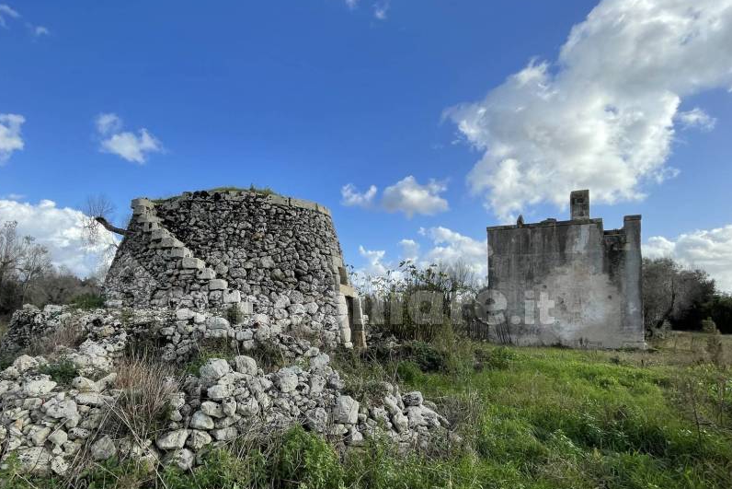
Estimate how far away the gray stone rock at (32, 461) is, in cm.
328.1
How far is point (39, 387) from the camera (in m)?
4.121
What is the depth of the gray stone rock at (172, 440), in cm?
356.4
